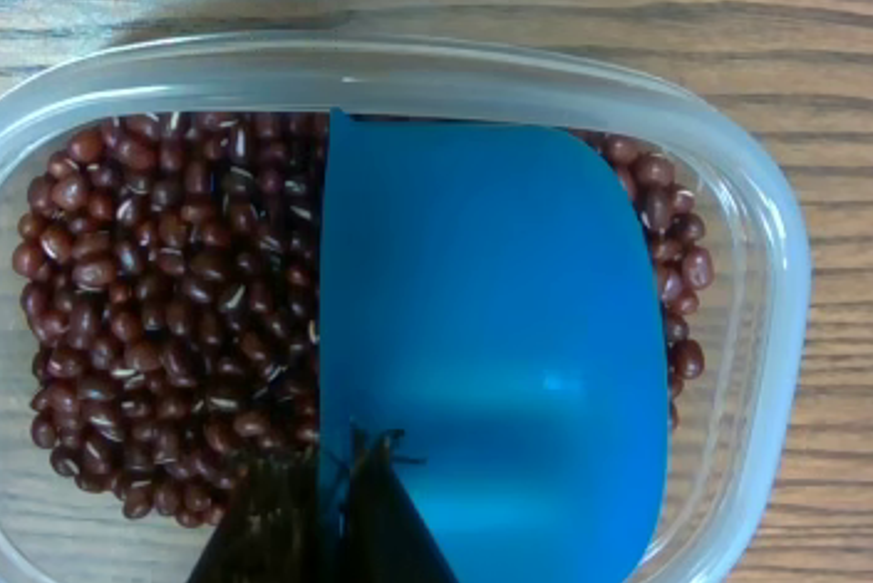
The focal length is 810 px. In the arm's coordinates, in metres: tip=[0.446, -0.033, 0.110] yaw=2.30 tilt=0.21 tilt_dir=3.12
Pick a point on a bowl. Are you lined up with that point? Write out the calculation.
Bowl: at (110, 569)
Where the gripper would land: (295, 289)
Offset right in the picture ≈ -0.049 m
Offset up in the picture ≈ -0.105 m
Picture right, in the arm's axes = (cos(yaw), sin(yaw)) = (cos(2.30), sin(2.30)) = (-0.666, 0.746)
Picture up, in the arm's axes = (-sin(yaw), cos(yaw)) = (-0.746, -0.666)
Move = offset right × picture right + offset up × picture up = -0.049 × (-0.666, 0.746) + (-0.105) × (-0.746, -0.666) = (0.111, 0.033) m
Goal = tip + move = (0.446, -0.033) + (0.111, 0.033) = (0.557, 0.000) m
Distance to move = √(0.111² + 0.033²) = 0.116 m
Lined up (within 0.02 m)? 0.116 ≥ 0.02, so no
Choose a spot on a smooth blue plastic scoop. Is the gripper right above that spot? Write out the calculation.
Smooth blue plastic scoop: at (489, 301)
Where the gripper would land: (295, 289)
Offset right in the picture ≈ 0.027 m
Offset up in the picture ≈ 0.011 m
Picture right, in the arm's axes = (cos(yaw), sin(yaw)) = (cos(2.30), sin(2.30)) = (-0.666, 0.746)
Picture up, in the arm's axes = (-sin(yaw), cos(yaw)) = (-0.746, -0.666)
Move = offset right × picture right + offset up × picture up = 0.027 × (-0.666, 0.746) + 0.011 × (-0.746, -0.666) = (-0.026, 0.013) m
Goal = tip + move = (0.446, -0.033) + (-0.026, 0.013) = (0.420, -0.020) m
Distance to move = √((-0.026)² + 0.013²) = 0.029 m
Lined up (within 0.02 m)? 0.029 ≥ 0.02, so no
